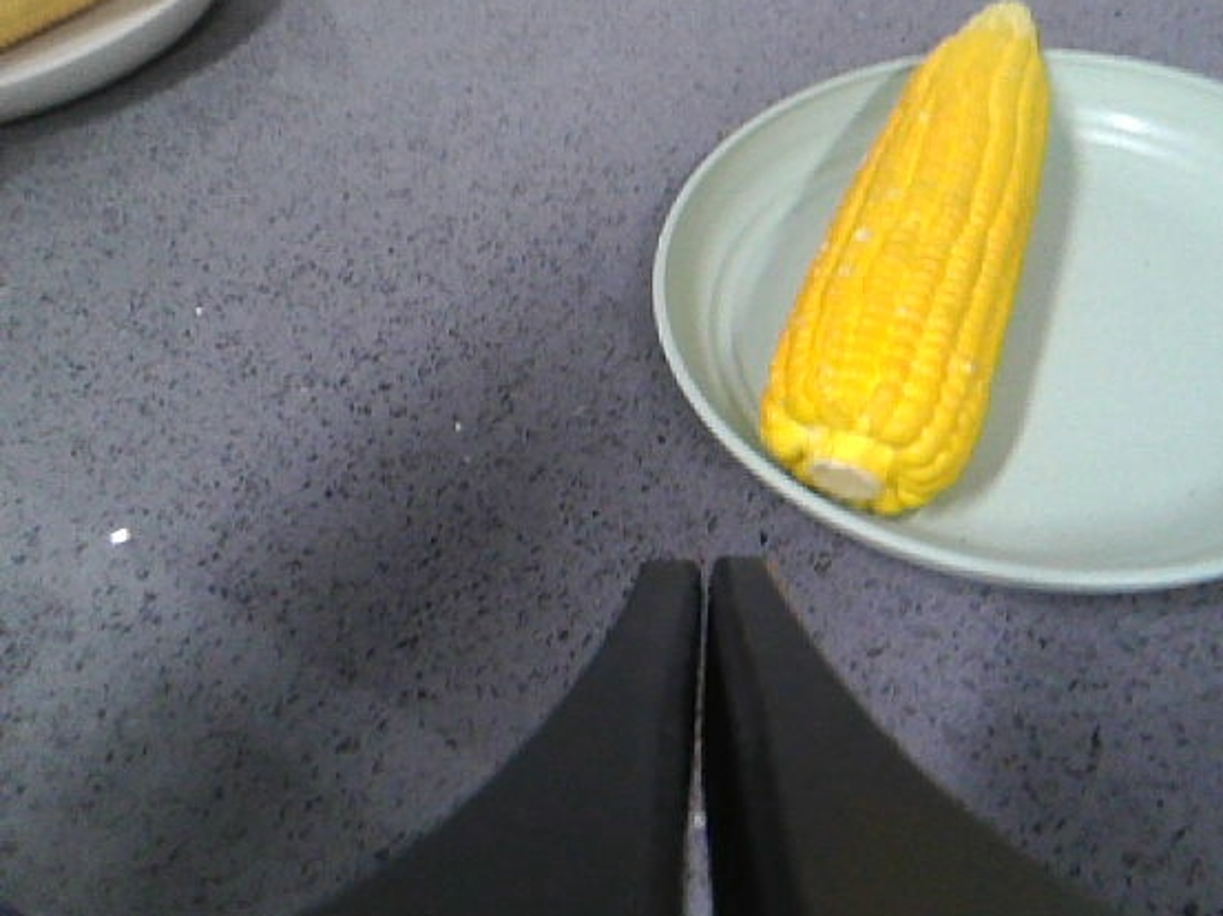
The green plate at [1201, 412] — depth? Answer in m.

roughly 0.278 m

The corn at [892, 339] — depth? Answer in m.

roughly 0.251 m

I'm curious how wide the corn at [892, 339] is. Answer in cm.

roughly 4.8 cm

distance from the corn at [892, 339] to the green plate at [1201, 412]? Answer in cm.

roughly 8.7 cm

